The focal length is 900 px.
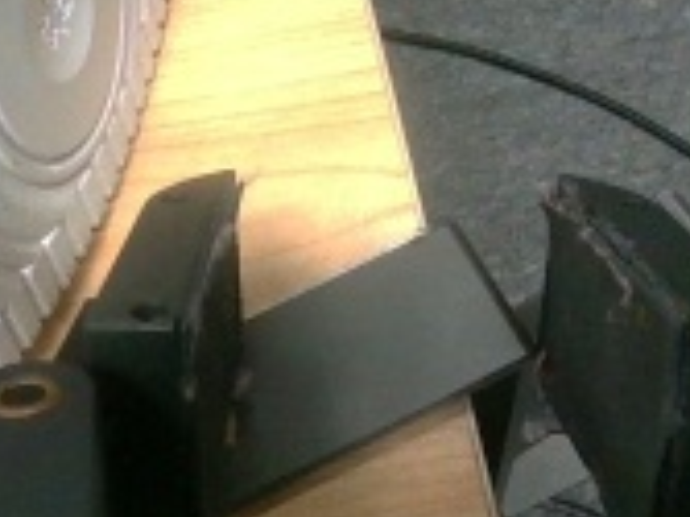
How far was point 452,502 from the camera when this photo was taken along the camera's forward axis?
0.350ft

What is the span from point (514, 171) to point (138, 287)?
820 mm

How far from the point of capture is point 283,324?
0.116 metres

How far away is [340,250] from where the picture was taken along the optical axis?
0.406 feet

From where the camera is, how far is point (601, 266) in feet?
0.280

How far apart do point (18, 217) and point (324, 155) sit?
1.77 inches

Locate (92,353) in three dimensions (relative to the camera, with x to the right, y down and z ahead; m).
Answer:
(-0.020, 0.007, 0.071)

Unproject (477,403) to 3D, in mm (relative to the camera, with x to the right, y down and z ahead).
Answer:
(16, 17, 109)

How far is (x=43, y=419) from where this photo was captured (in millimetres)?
64

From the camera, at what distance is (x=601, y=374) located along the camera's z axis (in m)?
0.087

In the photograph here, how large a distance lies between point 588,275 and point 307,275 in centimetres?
4.5

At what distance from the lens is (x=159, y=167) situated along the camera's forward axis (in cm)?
13.3

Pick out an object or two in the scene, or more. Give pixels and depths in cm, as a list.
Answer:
- black bracket [361, 353]: 11.3 cm

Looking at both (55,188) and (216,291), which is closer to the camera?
(216,291)

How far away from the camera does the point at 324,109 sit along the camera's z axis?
13.4 centimetres

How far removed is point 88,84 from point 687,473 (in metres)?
0.087

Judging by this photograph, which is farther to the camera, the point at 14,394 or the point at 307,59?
the point at 307,59

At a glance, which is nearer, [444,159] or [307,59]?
[307,59]
